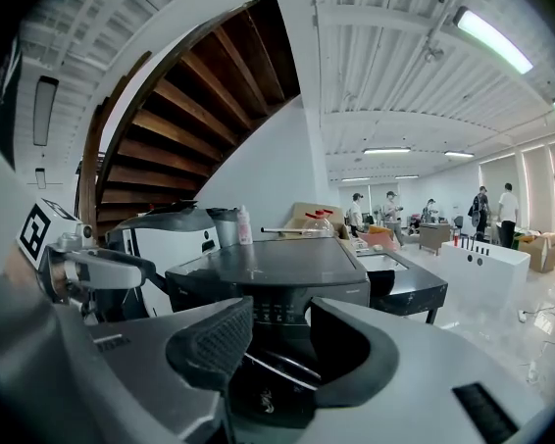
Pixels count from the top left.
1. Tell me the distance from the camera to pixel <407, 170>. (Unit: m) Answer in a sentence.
The camera depth at pixel <407, 170> is 4.17 meters.
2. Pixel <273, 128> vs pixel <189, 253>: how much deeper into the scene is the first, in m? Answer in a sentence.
Along the optical axis, pixel <273, 128> is offset behind pixel <189, 253> by 0.98 meters.
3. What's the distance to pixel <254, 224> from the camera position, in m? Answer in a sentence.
Pixel <254, 224> is at a depth of 1.85 meters.
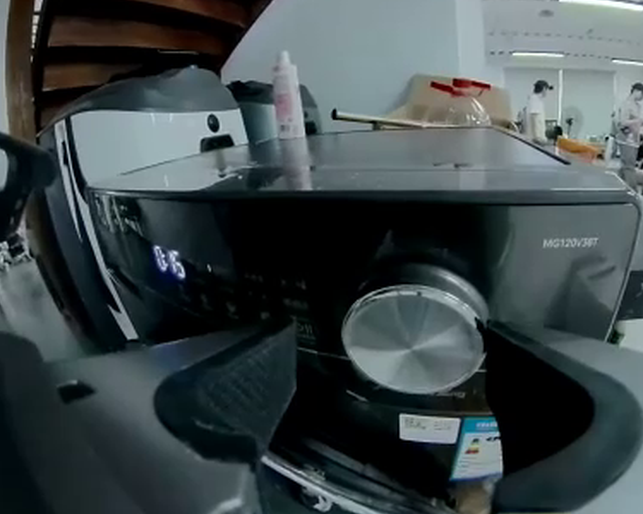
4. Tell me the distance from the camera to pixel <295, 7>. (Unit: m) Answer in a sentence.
The camera depth at pixel <295, 7> is 1.17 meters.
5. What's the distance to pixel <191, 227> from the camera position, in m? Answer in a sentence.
Pixel <191, 227> is at a depth of 0.17 meters.
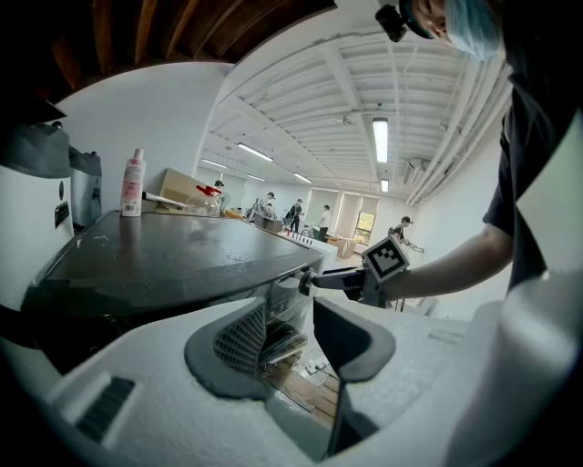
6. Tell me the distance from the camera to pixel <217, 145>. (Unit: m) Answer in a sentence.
The camera depth at pixel <217, 145> is 3.67 meters.
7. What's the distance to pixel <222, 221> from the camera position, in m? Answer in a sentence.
Pixel <222, 221> is at a depth of 0.58 meters.
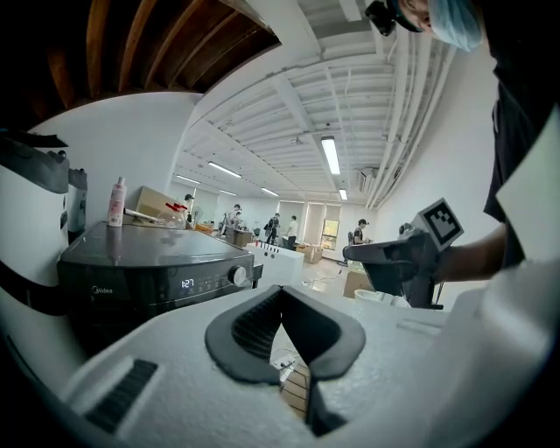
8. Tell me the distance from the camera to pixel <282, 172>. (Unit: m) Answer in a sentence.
The camera depth at pixel <282, 172> is 4.05 meters.
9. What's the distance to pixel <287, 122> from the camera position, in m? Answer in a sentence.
Pixel <287, 122> is at a depth of 1.88 meters.
